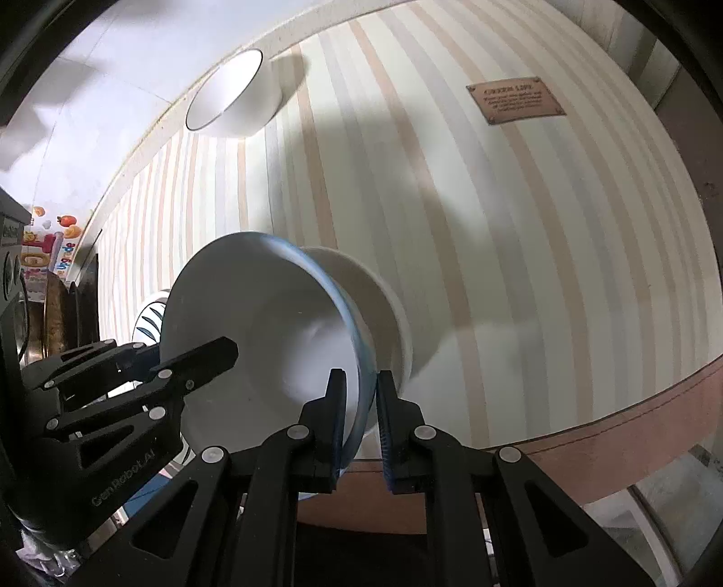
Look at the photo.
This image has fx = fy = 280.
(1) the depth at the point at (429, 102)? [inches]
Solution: The camera is 7.4 in from the point at (429, 102).
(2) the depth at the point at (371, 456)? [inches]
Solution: The camera is 7.4 in from the point at (371, 456).
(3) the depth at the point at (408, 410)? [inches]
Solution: The camera is 3.3 in from the point at (408, 410).
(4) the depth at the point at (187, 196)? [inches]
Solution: The camera is 11.5 in from the point at (187, 196).
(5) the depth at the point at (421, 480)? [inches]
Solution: The camera is 2.3 in from the point at (421, 480).
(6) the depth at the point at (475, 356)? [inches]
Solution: The camera is 6.6 in from the point at (475, 356).
